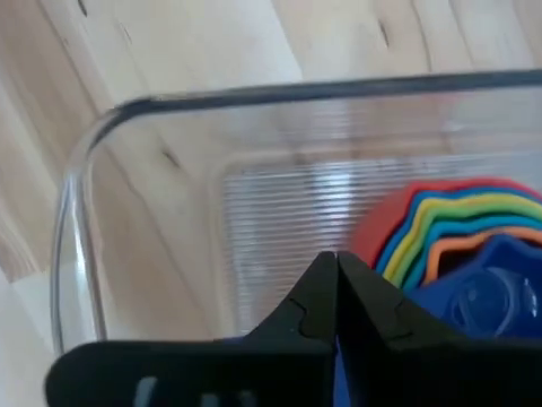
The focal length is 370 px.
Find the real distance, not the image one, between the point at <452, 331> and the point at <28, 323>. 0.207 m or so.
In this photo, does the point at <145, 20> lie less than 0.3 m from the point the shot was taken from? (yes/no) yes
how far away is the point at <137, 62> from the camera in this shot Maybe 0.177 m.
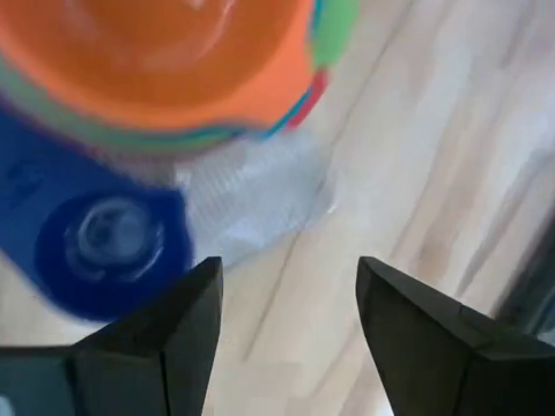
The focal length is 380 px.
Find the real distance, not the image one, between the orange cup located at <153, 52> and the dark blue handle located at <21, 220>. 0.077 m or so.
In this photo, does the dark blue handle located at <21, 220> lie less than 0.3 m from the point the shot was taken from? (yes/no) yes
how far away is the orange cup located at <153, 52> from the camera in this shot Maybe 0.129 m.
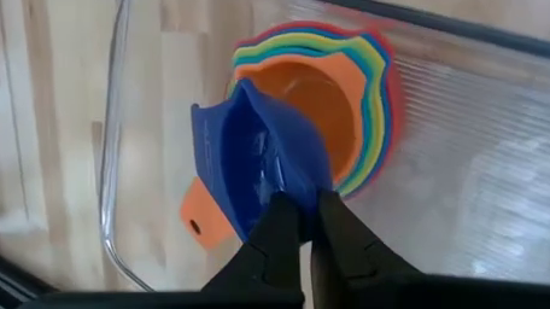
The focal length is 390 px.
Find the real distance, not the image one, between the dark blue cup located at <249, 155> and the point at <79, 257>. 0.355 m or so.
In this photo, does the point at <458, 110> lie less than 0.09 m from the point the shot was taken from? (yes/no) no
how far away is the point at <409, 222> from the camera in this shot Maybe 0.227 m.
